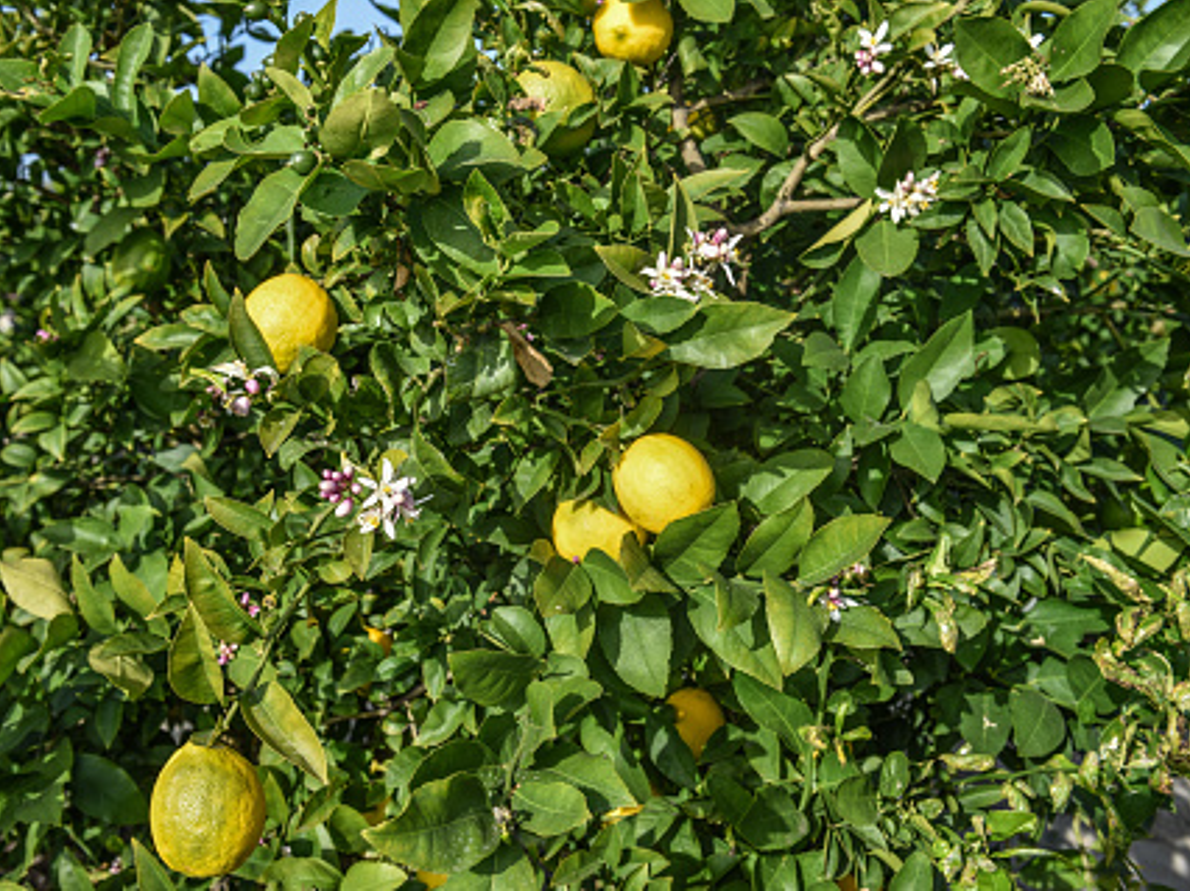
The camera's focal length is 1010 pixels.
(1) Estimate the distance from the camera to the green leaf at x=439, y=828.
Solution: 57.6cm
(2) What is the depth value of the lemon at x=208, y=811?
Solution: 63.0cm
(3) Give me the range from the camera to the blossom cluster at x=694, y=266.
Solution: 68.9cm
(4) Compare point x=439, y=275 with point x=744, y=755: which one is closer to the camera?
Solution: point x=439, y=275
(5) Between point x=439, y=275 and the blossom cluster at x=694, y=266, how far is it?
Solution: 17.4cm
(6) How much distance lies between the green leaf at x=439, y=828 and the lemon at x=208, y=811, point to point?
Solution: 16.0cm
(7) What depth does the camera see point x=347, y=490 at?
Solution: 67.8cm
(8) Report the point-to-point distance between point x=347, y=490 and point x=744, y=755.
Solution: 36.8cm
